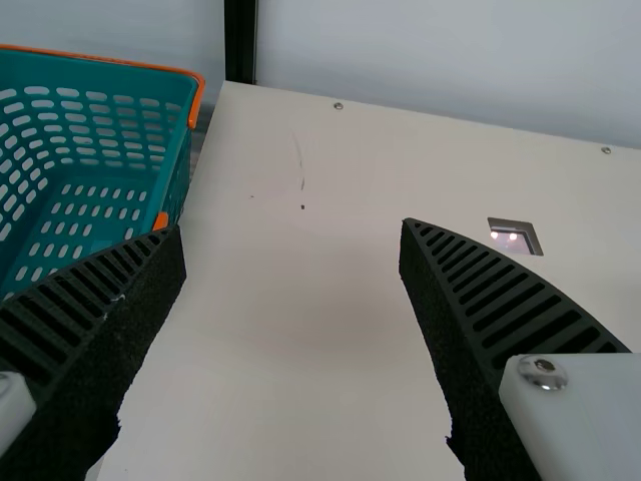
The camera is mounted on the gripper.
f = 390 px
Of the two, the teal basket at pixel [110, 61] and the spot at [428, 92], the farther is the spot at [428, 92].
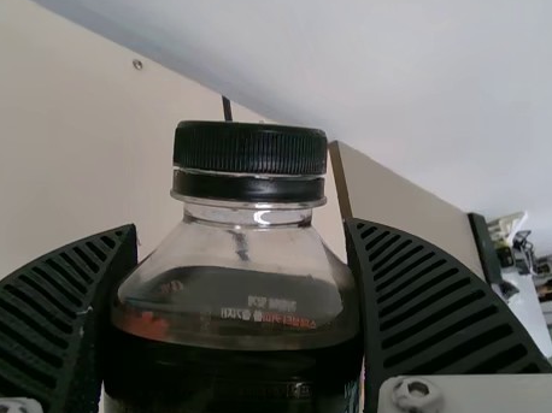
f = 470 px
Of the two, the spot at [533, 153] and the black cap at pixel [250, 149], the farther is the spot at [533, 153].
